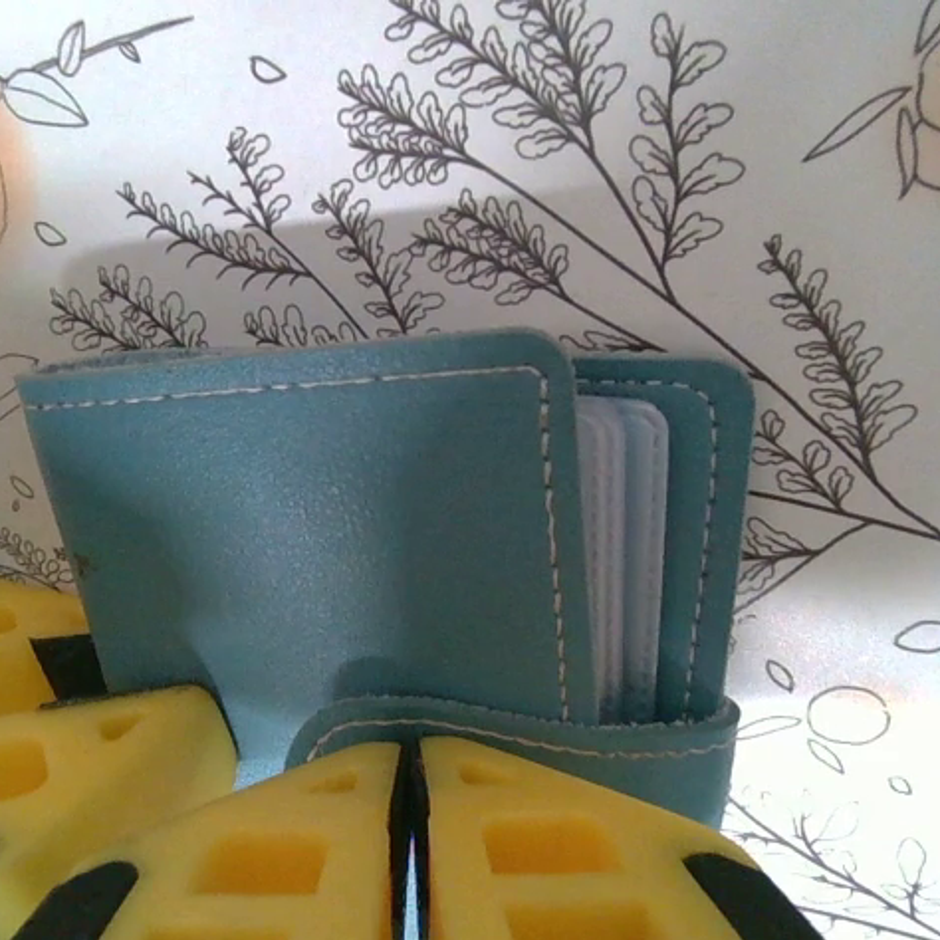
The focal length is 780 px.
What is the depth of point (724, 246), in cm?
7.9
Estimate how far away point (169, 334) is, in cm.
10.2
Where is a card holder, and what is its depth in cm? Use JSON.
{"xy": [332, 536], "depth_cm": 8.7}
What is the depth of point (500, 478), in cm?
7.8
